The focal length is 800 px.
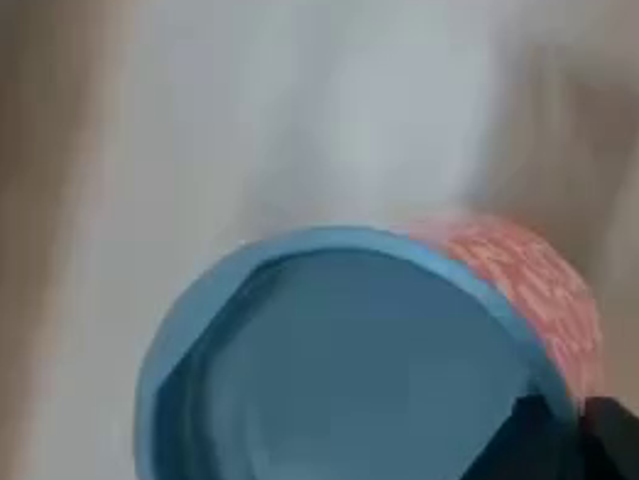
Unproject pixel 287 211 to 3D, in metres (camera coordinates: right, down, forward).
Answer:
(-0.007, -0.007, 0.215)

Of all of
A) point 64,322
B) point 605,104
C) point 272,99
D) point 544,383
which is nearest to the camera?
point 544,383

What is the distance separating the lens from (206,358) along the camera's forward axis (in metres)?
0.132

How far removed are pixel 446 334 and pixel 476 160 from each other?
0.088 meters

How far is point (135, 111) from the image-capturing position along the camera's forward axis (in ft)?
0.740

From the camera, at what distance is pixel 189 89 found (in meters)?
0.220

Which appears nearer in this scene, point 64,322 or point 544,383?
point 544,383

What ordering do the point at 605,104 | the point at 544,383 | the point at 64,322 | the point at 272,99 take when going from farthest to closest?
the point at 64,322 → the point at 272,99 → the point at 605,104 → the point at 544,383

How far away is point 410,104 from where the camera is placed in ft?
0.665

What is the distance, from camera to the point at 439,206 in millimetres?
202

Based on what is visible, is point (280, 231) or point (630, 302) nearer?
point (630, 302)

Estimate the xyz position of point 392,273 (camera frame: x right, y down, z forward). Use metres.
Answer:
(0.011, 0.005, 0.121)

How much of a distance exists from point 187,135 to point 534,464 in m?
0.161

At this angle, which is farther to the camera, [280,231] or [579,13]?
[280,231]

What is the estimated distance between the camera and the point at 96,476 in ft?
0.788

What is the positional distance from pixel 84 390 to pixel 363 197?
9.8cm

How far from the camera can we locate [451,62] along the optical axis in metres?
0.198

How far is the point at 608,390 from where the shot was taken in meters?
0.193

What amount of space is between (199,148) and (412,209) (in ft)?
0.192

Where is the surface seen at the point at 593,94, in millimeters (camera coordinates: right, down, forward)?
(67, -36, 188)

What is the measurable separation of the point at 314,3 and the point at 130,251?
0.270 feet

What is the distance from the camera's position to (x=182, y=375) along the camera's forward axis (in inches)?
5.11

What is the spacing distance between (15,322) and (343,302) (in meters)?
0.147
